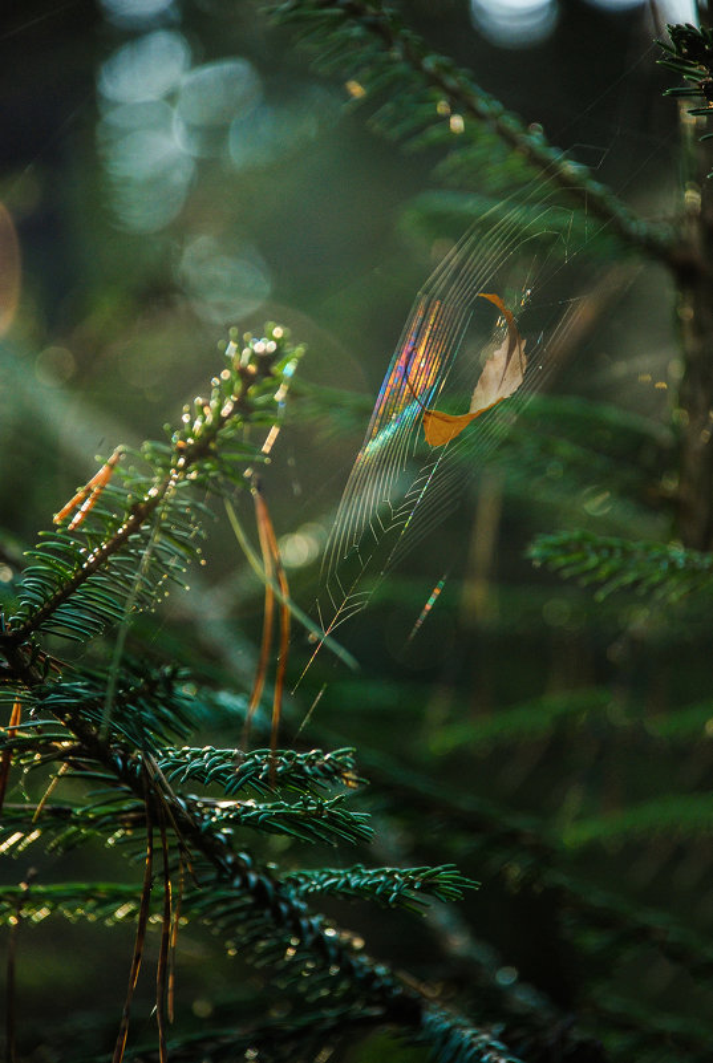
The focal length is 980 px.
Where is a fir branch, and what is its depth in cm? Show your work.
Pixel: (260, 770)
Edges: (157, 762), (364, 780)
Size in the image = sqrt((364 - 157)^2 + (780 - 762)^2) = 208 px
Actual size ≈ 4.9 cm
Distance from the camera = focal length * actual size / size in the image = 980 * 4.9 / 208 = 23.1 cm
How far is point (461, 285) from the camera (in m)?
0.295
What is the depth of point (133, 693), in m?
0.247
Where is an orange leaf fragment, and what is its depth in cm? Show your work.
Pixel: (487, 384)
Edges: (438, 446), (518, 332)
Size in the image = sqrt((518 - 438)^2 + (446 - 332)^2) = 139 px
Actual size ≈ 4.0 cm
Distance from the camera = focal length * actual size / size in the image = 980 * 4.0 / 139 = 28.2 cm
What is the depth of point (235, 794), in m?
0.237
